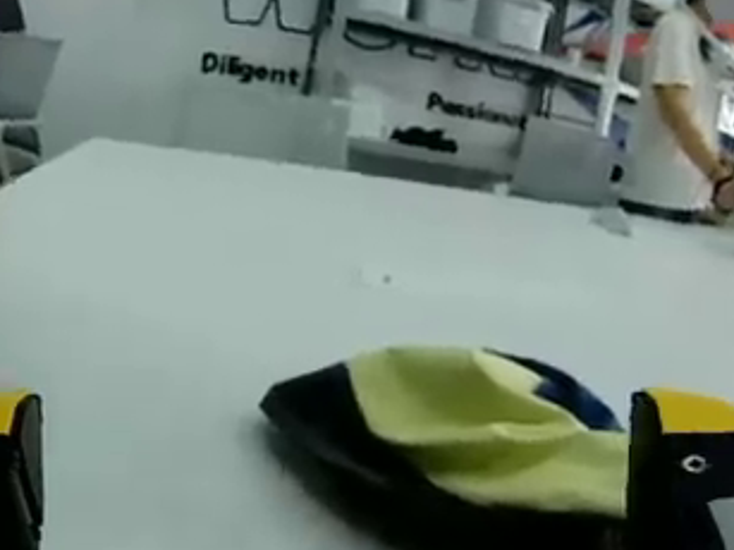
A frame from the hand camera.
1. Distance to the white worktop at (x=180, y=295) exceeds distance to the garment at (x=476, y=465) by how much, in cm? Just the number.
16.5
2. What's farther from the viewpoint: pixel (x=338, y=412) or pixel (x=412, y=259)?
pixel (x=412, y=259)
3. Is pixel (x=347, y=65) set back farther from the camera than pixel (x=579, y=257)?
Yes
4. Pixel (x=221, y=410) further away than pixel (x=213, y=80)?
No
